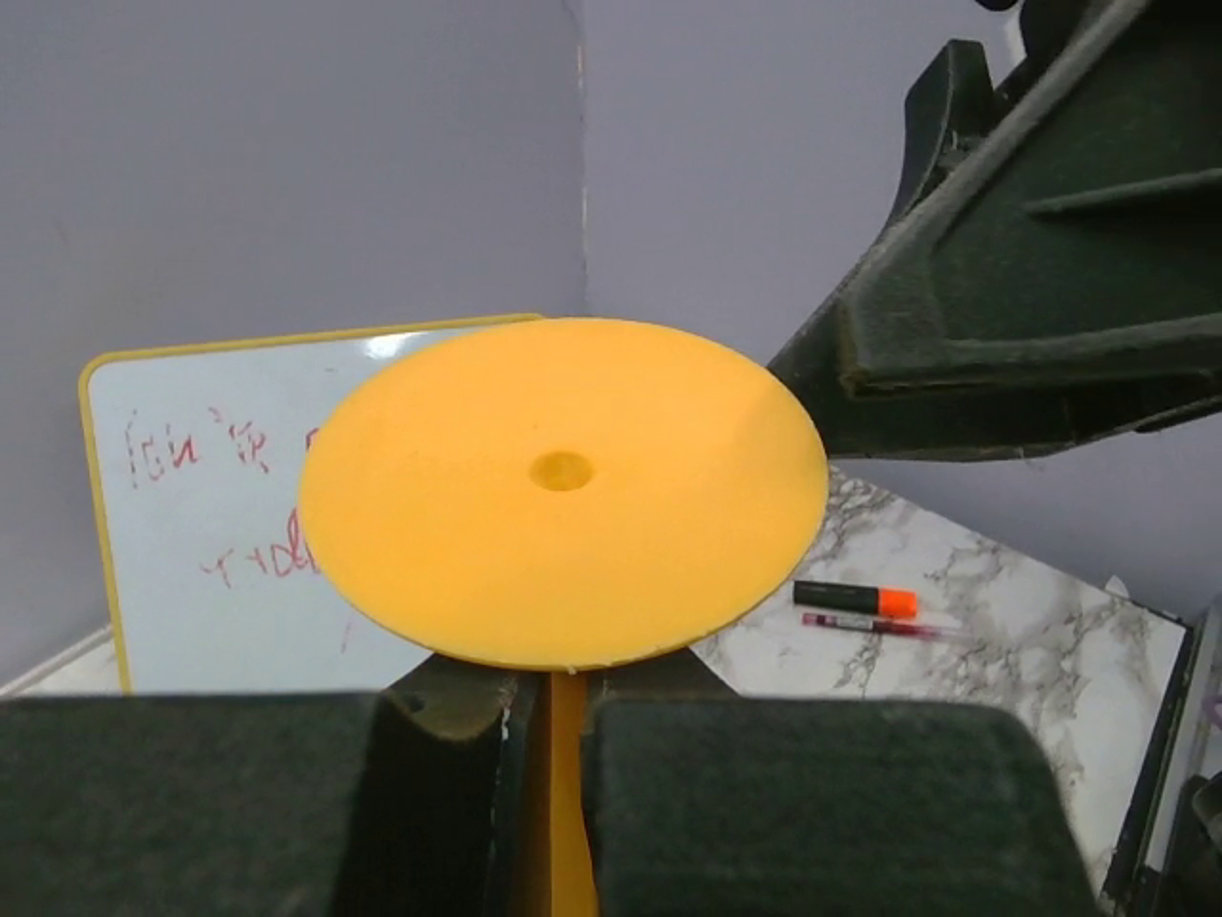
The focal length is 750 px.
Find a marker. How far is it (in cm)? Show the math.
Location: (888, 602)
Opposite edges: (792, 593), (917, 606)
Apparent size = sqrt((917 - 792)^2 + (606 - 593)^2) = 126 px
Physical size: about 10.8 cm
Distance = focal length * physical size / apparent size = 750 * 10.8 / 126 = 64.3 cm
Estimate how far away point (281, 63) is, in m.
0.563
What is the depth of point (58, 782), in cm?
3.1
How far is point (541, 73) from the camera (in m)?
0.772
